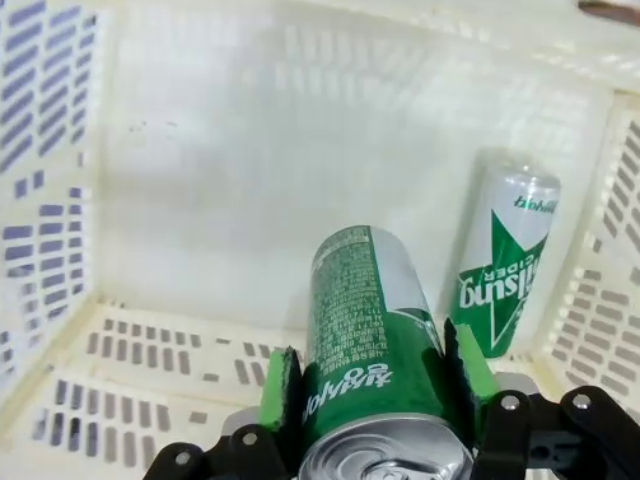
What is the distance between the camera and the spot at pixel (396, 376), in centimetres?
11.4 cm

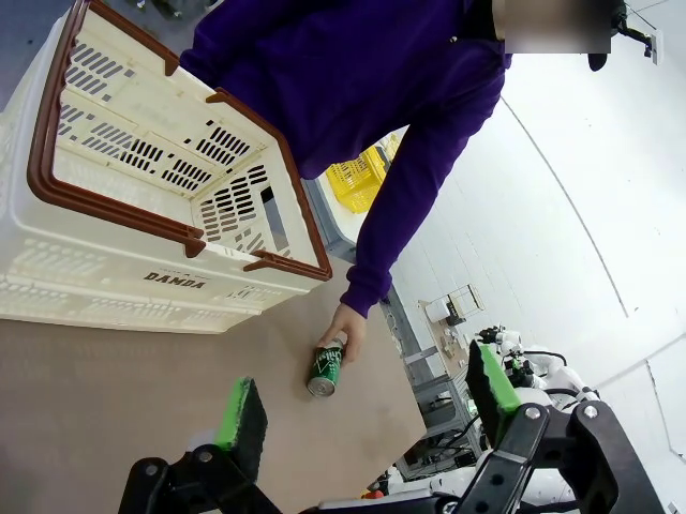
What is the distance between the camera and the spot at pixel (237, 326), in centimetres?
60.5 cm

